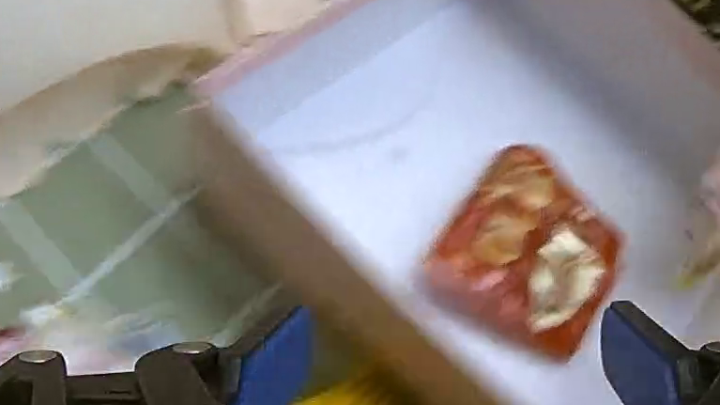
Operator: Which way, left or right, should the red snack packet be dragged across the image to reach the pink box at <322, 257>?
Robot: left
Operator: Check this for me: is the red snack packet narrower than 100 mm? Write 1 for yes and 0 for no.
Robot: 1
